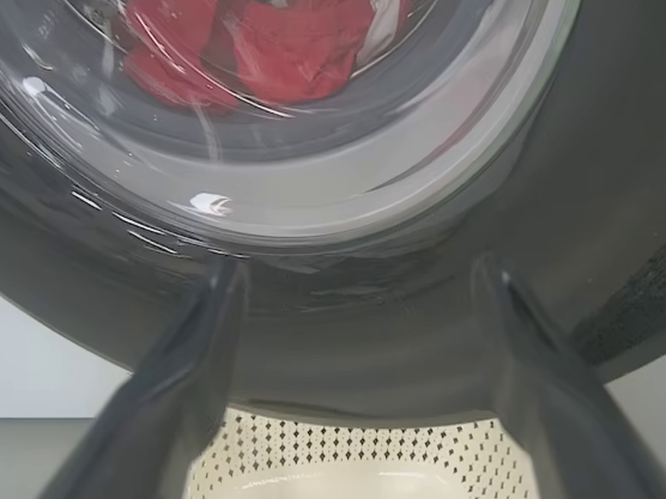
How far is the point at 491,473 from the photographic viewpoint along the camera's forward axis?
485 mm

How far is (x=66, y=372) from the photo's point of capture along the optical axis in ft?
1.632

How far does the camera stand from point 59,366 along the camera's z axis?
0.490m

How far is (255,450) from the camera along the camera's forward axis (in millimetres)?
514
